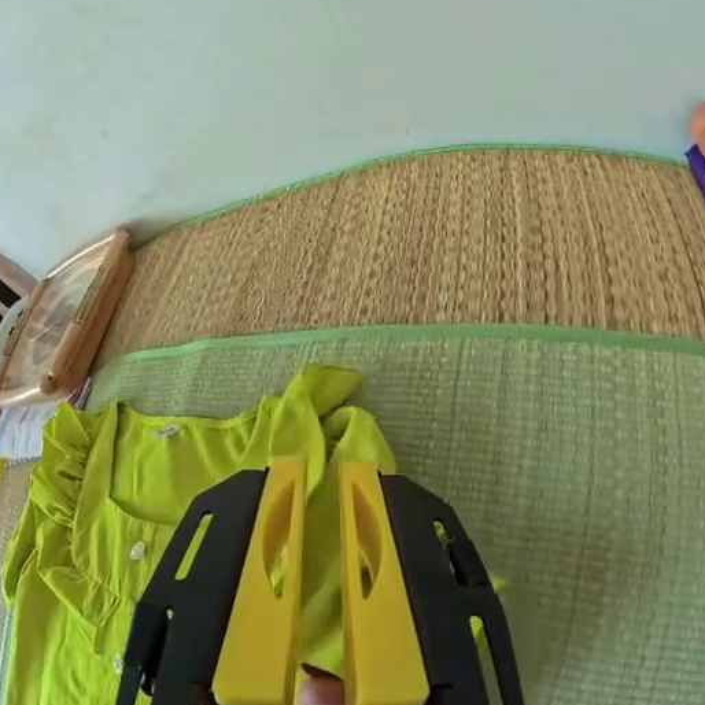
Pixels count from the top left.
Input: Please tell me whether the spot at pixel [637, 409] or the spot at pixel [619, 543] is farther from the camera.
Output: the spot at pixel [637, 409]
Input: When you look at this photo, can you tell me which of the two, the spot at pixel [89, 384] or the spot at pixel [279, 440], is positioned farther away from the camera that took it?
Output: the spot at pixel [89, 384]
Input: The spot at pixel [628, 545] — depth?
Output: ~9.0 in
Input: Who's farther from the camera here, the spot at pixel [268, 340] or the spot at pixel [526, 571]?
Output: the spot at pixel [268, 340]
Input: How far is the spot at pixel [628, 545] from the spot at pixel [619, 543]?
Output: ~0.3 in
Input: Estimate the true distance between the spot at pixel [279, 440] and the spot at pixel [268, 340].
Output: ~6.3 in
